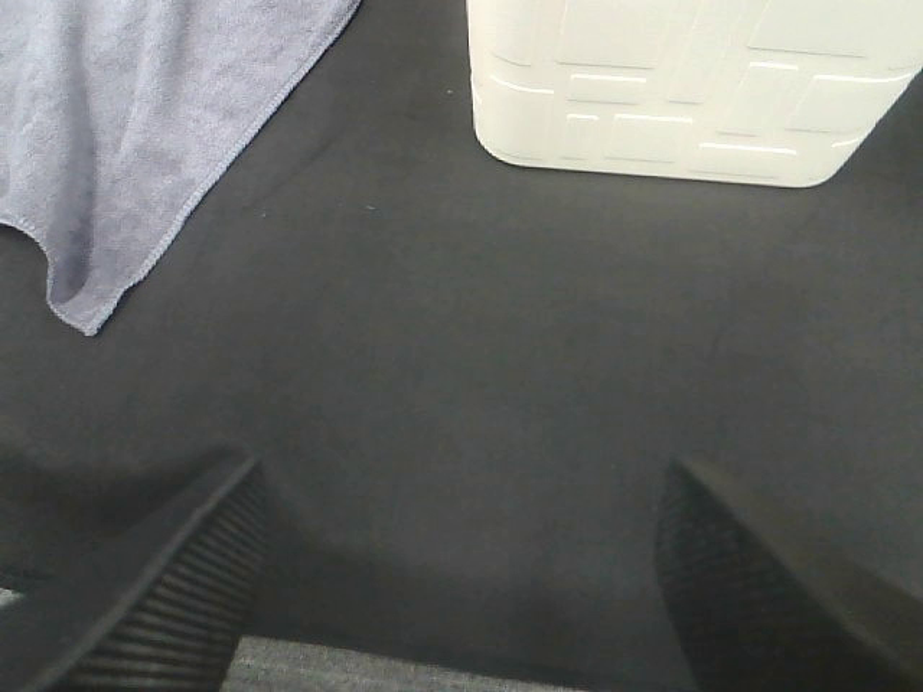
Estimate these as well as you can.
Measured from the camera, the towel at <133, 100> is 0.45 m away.
Viewed through the wrist-mounted camera, the towel at <133, 100> is displaced vertically from the gripper's boresight by 0.04 m up.
Relative to the gripper, the towel at <133, 100> is on the left.
The arm's lateral step to align the jaws with the white basket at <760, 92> is 0.15 m right.
The remaining forward travel before the fingers are even with the white basket is 0.27 m.
